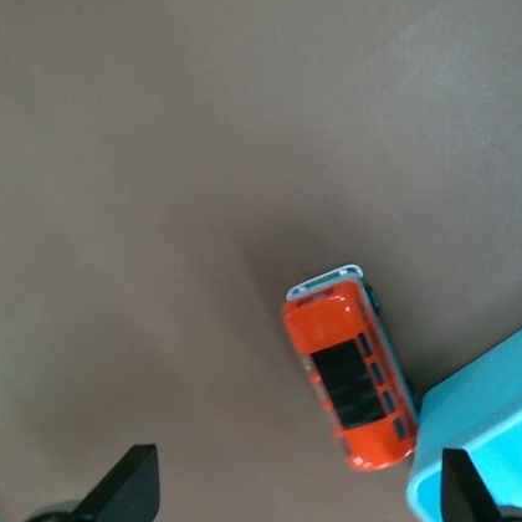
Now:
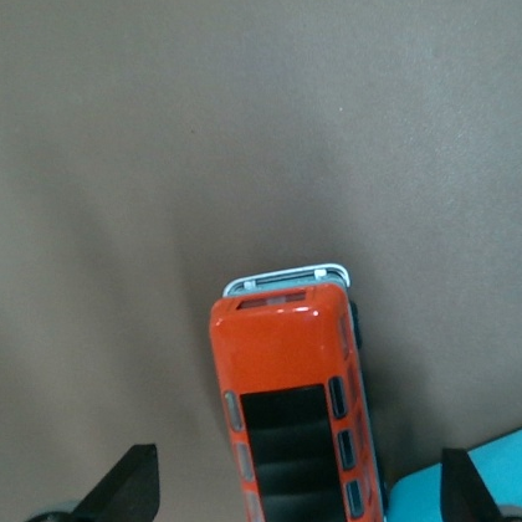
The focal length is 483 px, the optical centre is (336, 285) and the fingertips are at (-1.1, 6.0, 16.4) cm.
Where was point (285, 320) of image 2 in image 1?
[325, 306]
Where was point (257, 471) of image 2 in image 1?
[330, 395]
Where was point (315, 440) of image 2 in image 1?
[357, 370]
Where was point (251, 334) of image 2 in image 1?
[308, 319]
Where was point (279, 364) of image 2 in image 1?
[326, 332]
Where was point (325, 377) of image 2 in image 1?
[354, 334]
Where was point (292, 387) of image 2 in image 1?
[337, 343]
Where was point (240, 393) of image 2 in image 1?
[309, 353]
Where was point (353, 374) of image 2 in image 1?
[373, 330]
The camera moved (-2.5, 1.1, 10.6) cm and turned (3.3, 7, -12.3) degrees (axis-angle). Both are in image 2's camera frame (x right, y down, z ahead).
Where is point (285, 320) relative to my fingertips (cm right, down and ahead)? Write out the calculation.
In image 1: (325, 306)
Lens distortion: small
With the camera's turn undone = (325, 306) rotated by (-3.3, -7, 12.3) degrees = (258, 325)
Parallax in x = 258 - 285 = -27 px
Pixels from centre = 258 - 336 = -78 px
Depth = (focal length × move right - pixels from centre × move ahead) / parallax = (483 × (-2.5) - (-78) × 10.6) / (-27) = (-1207.5 - (-826.8)) / (-27) = -380.7 / (-27) = 14.1 cm
Right of the camera = (x - centre x) × depth / focal length = (285 - 336) × 14.1 / 483 = -1.5 cm
Down from the camera = (y - centre y) × depth / focal length = (320 - 285) × 14.1 / 483 = 1.0 cm
Offset = (right, down, depth) - fingertips = (-1.5, 1.0, 14.1) - (-1.1, 6.0, 16.4) = (-0.4, -5.0, -2.3) cm
Between the fingers? no
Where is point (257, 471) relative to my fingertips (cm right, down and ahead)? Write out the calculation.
In image 1: (330, 395)
Lens distortion: small
With the camera's turn undone = (330, 395) rotated by (-3.3, -7, 12.3) degrees = (243, 416)
Parallax in y = 416 - 471 = -55 px
Pixels from centre = 416 - 285 = 131 px
Depth = (focal length × move down - pixels from centre × move ahead) / parallax = (483 × 1.1 - 131 × 10.6) / (-55) = (531.3 - 1388.6) / (-55) = -857.3 / (-55) = 15.6 cm
Right of the camera = (x - centre x) × depth / focal length = (257 - 336) × 15.6 / 483 = -2.6 cm
Down from the camera = (y - centre y) × depth / focal length = (471 - 285) × 15.6 / 483 = 6.0 cm
Offset = (right, down, depth) - fingertips = (-2.6, 6.0, 15.6) - (-1.1, 6.0, 16.4) = (-1.5, 0.0, -0.8) cm
Between the fingers? yes
